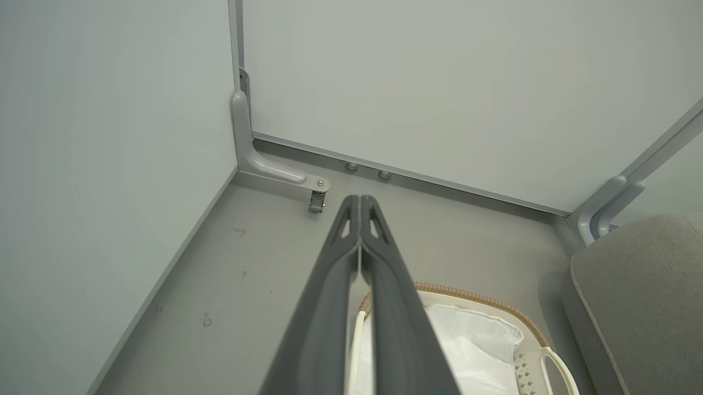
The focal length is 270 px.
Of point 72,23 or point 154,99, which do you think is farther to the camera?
point 154,99

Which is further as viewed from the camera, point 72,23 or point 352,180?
point 352,180

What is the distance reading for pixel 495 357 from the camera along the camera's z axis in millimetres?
441

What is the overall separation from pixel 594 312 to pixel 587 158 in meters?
0.36

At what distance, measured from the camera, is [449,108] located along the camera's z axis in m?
0.58

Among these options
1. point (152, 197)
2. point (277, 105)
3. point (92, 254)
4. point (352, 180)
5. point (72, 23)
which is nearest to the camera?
point (72, 23)

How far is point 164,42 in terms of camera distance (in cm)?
27.4

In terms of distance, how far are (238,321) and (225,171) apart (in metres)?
0.28

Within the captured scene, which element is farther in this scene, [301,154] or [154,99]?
[301,154]

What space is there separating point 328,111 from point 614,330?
0.68 m

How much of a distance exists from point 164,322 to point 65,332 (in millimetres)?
205

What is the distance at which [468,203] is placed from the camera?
0.80m

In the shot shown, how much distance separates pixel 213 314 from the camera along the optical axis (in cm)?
45.8

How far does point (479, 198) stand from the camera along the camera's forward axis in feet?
2.72

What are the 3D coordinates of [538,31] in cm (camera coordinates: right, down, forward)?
(33.6, -29.9, 45.9)

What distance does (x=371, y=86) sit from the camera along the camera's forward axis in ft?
1.84

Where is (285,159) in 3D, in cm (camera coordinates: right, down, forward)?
(-18.4, -10.6, 75.0)

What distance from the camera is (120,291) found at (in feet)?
1.03

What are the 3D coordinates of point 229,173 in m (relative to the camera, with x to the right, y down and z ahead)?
(-0.251, -0.051, 0.552)

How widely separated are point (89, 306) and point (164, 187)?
0.503ft

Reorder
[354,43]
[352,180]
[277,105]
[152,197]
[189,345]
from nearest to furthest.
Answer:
1. [152,197]
2. [189,345]
3. [354,43]
4. [277,105]
5. [352,180]

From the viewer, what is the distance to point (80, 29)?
18.4 centimetres

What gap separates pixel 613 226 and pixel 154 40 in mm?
1131
